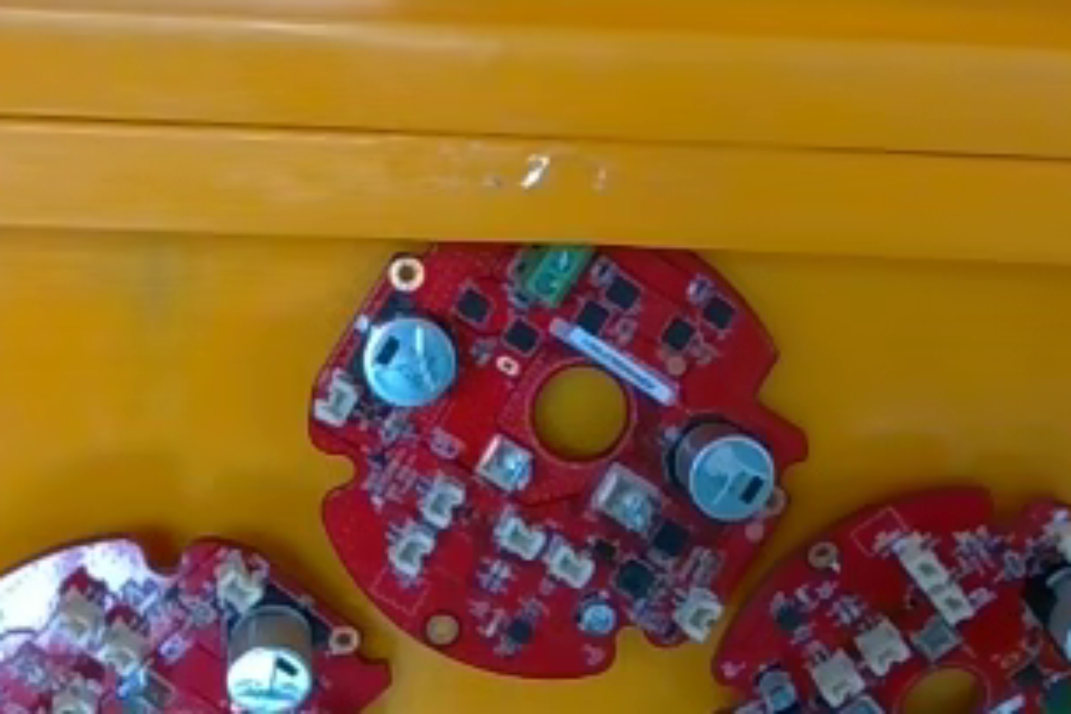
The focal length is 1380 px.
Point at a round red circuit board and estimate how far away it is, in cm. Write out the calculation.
Pixel: (456, 509)
Edges: (355, 462), (792, 462)
Size in pixels = 792 - 355 = 437 px
Actual size ≈ 8.6 cm
Distance = focal length * actual size / size in pixels = 1380 * 8.6 / 437 = 27.2 cm
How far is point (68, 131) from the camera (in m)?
0.186
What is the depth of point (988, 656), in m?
0.285
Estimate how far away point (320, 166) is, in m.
0.190
